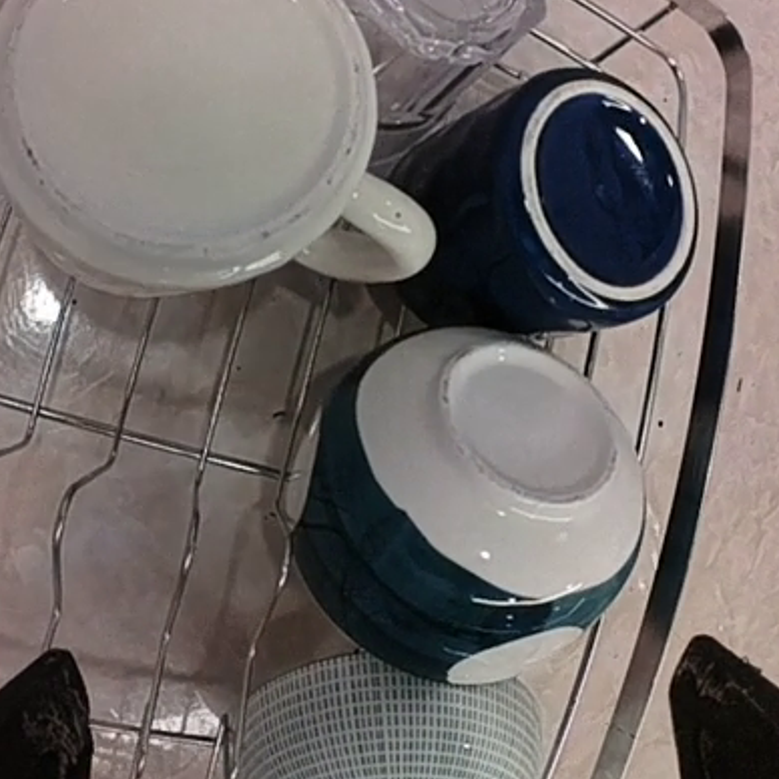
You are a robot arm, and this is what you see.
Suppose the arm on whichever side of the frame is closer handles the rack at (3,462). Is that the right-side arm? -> no
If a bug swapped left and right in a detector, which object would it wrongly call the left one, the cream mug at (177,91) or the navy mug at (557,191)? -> the navy mug
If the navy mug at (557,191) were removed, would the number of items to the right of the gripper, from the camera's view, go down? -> yes
